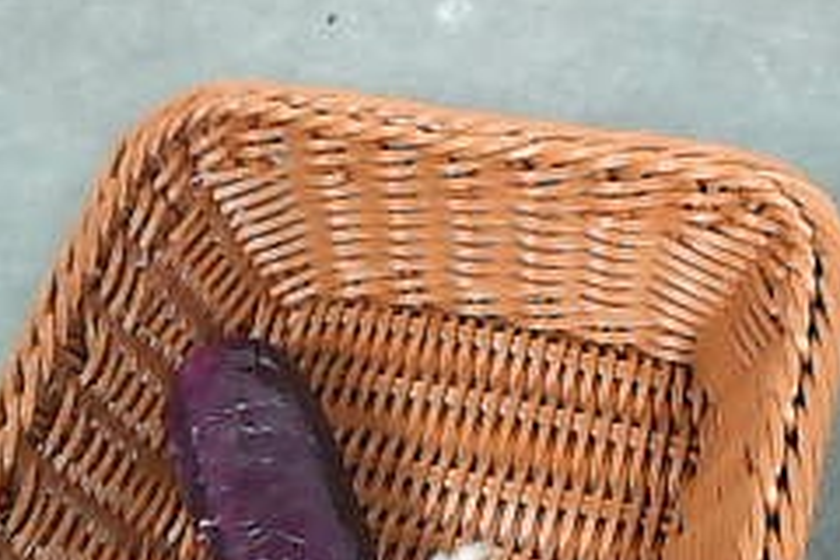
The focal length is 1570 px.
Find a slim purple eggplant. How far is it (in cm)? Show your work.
Position in the image: (267, 502)
Opposite edges: (196, 532), (343, 476)
Apparent size = sqrt((343 - 196)^2 + (532 - 476)^2) = 157 px
Actual size ≈ 3.8 cm
Distance from the camera = focal length * actual size / apparent size = 1570 * 3.8 / 157 = 38.0 cm
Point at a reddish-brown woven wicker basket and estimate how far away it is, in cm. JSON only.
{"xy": [754, 397], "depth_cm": 37.0}
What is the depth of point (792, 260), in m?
0.37
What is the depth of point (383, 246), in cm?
43.3
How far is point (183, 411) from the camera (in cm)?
39.2
